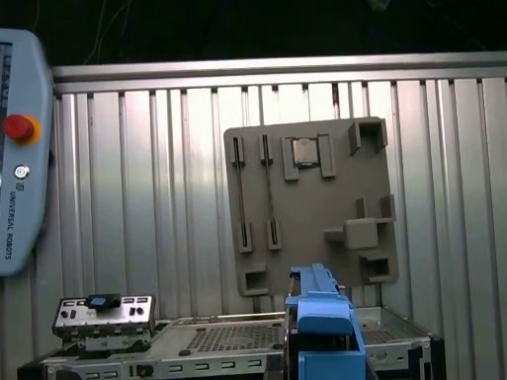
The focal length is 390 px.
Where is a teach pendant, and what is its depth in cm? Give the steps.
Location: (6, 147)
Endpoints: (14, 30), (14, 274)
Size in the image = 274 - 30 = 244 px
True size ≈ 29.3 cm
Depth = focal length · true size / size in the image = 390 · 29.3 / 244 = 46.8 cm
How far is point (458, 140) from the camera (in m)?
0.520
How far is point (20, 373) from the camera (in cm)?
31.7
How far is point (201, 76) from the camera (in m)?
0.508
